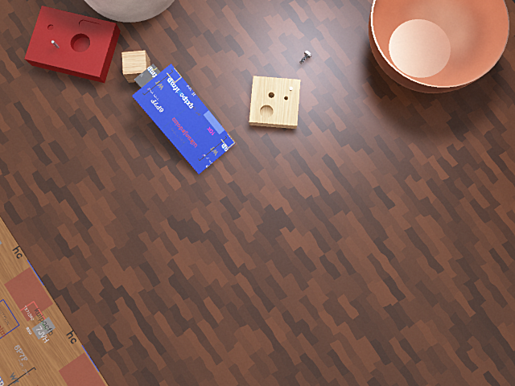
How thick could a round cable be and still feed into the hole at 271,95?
about 0.4 in
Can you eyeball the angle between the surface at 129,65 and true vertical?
about 90 deg
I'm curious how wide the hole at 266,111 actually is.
about 0.9 in
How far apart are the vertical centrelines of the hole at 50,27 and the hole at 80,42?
about 2.4 in
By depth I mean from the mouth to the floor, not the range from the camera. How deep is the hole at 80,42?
about 0.6 in
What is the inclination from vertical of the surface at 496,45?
about 10 deg
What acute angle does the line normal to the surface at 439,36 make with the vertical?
about 0 deg
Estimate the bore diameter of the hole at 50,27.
about 0.4 in
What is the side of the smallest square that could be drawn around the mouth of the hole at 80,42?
about 1.4 in
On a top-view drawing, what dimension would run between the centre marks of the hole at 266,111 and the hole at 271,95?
about 1.2 in
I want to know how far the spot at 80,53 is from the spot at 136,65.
about 4.2 in
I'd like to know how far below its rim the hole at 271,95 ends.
about 0.6 in
